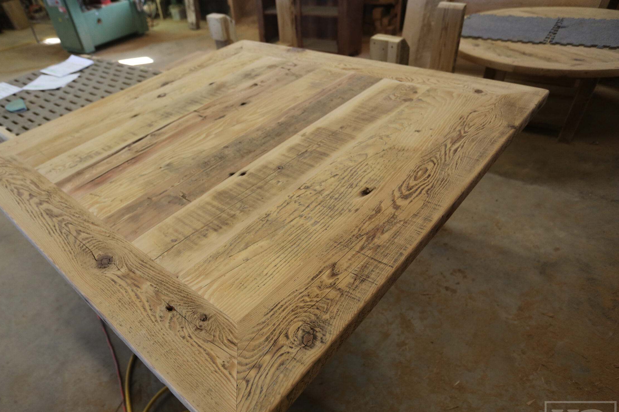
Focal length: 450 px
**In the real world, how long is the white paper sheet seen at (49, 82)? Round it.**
0.3 m

